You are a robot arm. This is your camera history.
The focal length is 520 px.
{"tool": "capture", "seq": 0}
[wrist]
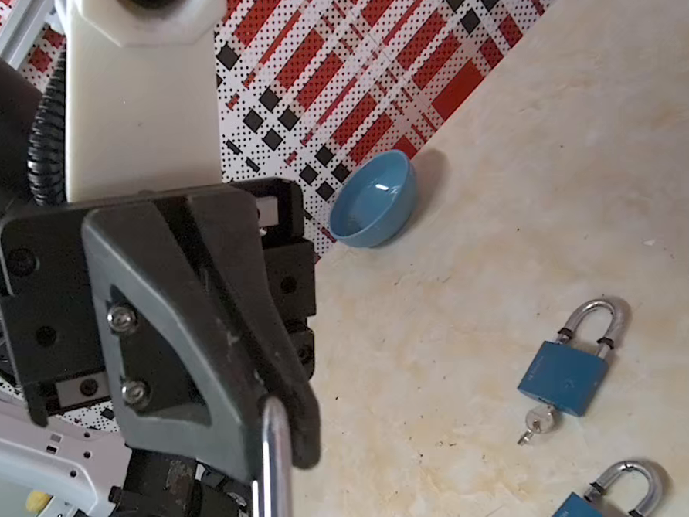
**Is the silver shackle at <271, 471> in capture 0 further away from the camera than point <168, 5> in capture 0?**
no

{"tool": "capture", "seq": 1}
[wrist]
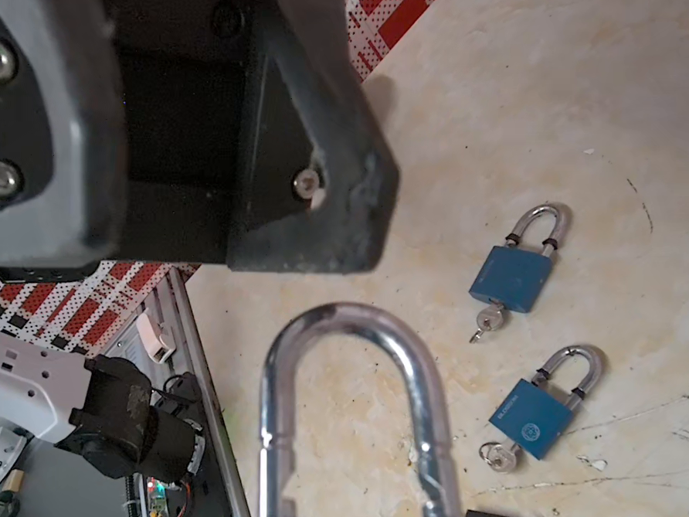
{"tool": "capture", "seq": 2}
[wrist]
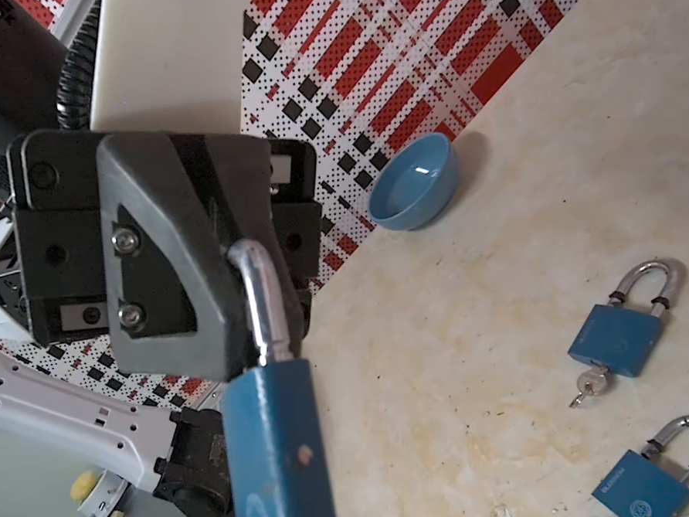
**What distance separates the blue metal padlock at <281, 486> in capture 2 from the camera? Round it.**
about 8 cm

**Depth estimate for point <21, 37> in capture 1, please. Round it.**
about 8 cm

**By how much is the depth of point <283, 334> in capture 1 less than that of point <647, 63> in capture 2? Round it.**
44 cm

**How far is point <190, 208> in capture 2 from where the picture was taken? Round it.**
about 12 cm

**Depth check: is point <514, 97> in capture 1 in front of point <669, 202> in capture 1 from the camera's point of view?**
no

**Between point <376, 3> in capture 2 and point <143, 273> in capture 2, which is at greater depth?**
point <376, 3> in capture 2

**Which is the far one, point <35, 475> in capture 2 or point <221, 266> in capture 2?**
point <35, 475> in capture 2

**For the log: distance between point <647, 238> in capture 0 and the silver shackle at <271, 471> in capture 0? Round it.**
about 40 cm

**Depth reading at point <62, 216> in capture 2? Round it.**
about 15 cm

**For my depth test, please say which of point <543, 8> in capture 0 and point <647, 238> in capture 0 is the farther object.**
point <543, 8> in capture 0

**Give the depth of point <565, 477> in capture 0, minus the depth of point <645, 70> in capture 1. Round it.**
-10 cm

